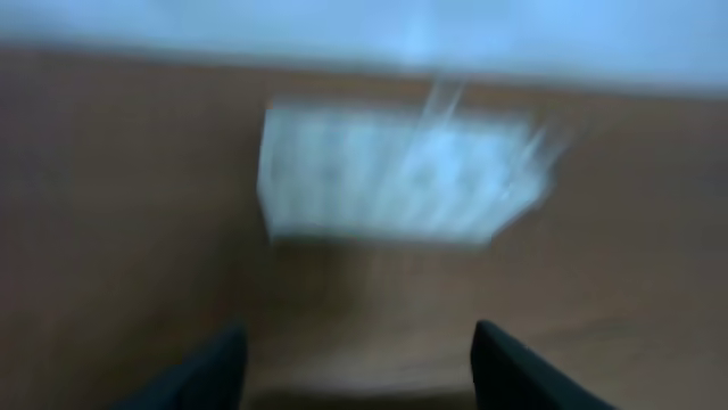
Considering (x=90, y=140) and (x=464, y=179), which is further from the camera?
(x=90, y=140)

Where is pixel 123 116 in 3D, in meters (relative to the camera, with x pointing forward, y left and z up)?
(0.321, 0.205, 0.078)

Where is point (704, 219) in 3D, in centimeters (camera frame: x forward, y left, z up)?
(34.2, -32.6, -1.3)

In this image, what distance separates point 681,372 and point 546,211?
0.156 meters

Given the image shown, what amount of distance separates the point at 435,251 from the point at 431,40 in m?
0.214

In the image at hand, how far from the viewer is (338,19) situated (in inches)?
13.64

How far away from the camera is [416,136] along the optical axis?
23.4 cm

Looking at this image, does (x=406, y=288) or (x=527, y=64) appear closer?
(x=406, y=288)

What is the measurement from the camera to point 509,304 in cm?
29.1

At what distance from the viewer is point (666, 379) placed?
0.920ft

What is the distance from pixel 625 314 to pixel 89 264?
0.420 meters

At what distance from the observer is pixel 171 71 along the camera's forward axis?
34.5 cm

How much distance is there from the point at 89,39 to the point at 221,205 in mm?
222

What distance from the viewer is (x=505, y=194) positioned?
24.1 centimetres

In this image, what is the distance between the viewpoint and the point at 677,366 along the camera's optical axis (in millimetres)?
285

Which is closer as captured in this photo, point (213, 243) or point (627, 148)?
point (213, 243)

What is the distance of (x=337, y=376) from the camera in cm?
25.7
